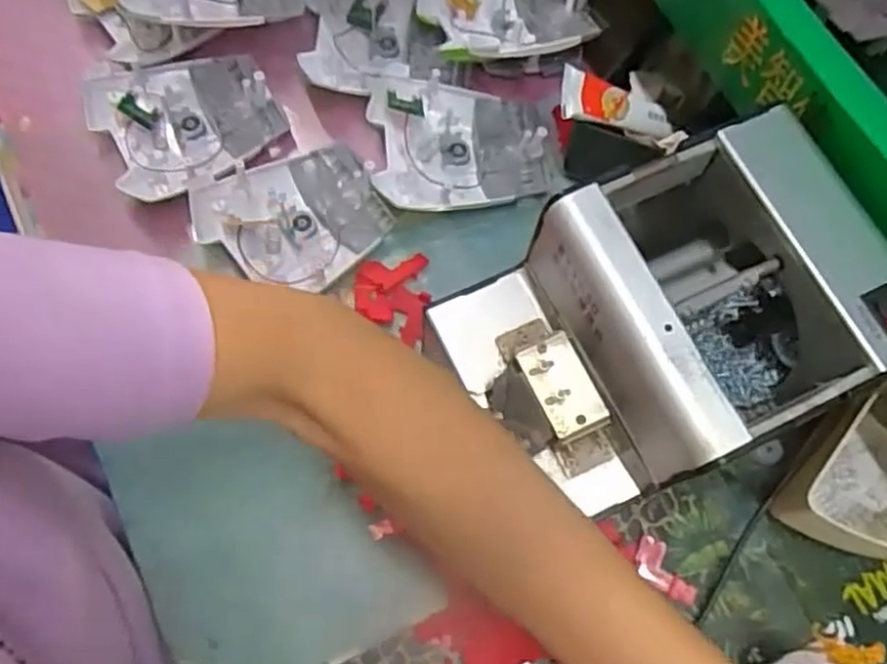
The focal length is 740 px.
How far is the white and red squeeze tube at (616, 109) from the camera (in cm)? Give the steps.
Endpoints: (560, 92), (688, 136)
Physical span ≈ 7.8 cm
Apparent span = sqrt((688 - 560)^2 + (136 - 92)^2) = 135 px
Depth = focal length * physical span / apparent span = 740 * 7.8 / 135 = 42.8 cm
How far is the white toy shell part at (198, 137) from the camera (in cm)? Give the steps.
Endpoints: (115, 183), (276, 101)
Physical span ≈ 11.5 cm
Apparent span = sqrt((276 - 115)^2 + (183 - 101)^2) = 181 px
Depth = focal length * physical span / apparent span = 740 * 11.5 / 181 = 47.0 cm
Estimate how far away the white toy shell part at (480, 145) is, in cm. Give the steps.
Endpoints: (371, 182), (567, 182)
Physical span ≈ 12.4 cm
Apparent span = 567 - 371 = 196 px
Depth = focal length * physical span / apparent span = 740 * 12.4 / 196 = 46.8 cm
